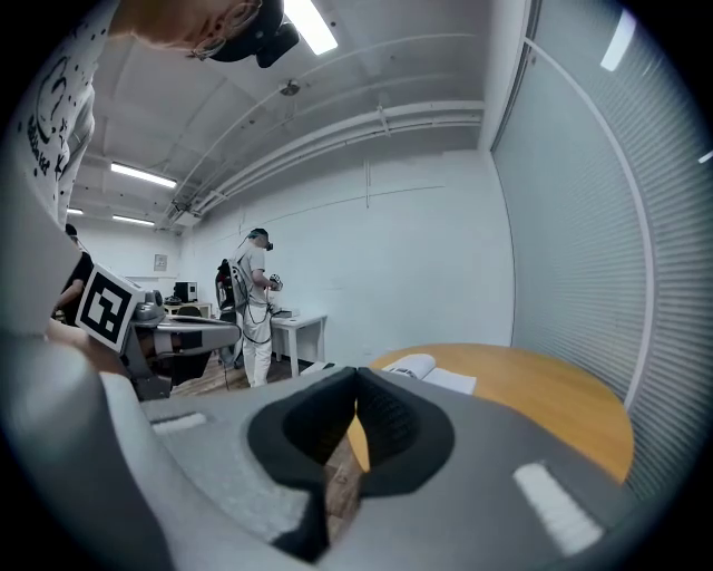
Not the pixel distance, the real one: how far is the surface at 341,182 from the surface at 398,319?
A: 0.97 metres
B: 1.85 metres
B: 1.85 metres
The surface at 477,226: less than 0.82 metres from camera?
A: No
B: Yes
A: No
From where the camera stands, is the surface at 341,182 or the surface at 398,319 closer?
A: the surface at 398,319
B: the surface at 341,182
A: the surface at 398,319
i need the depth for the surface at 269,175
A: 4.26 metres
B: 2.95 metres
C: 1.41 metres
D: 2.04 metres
D: 2.04 metres
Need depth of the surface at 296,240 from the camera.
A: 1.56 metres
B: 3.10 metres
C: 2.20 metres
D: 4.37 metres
C: 2.20 metres
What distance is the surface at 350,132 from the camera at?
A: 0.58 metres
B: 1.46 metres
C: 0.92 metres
B: 1.46 metres
